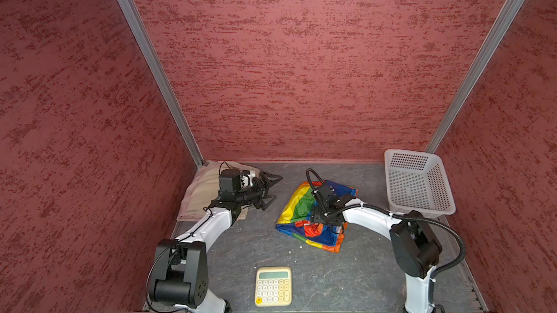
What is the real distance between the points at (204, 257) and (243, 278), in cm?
42.5
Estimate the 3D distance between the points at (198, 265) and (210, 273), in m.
0.466
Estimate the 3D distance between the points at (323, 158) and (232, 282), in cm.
75.6
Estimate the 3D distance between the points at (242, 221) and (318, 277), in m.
0.394
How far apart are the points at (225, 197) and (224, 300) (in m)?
0.299
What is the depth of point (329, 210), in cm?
71.5
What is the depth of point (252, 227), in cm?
99.6
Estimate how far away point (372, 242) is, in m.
0.957
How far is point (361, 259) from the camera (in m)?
0.911
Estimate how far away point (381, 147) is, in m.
1.213
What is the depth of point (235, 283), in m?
0.844
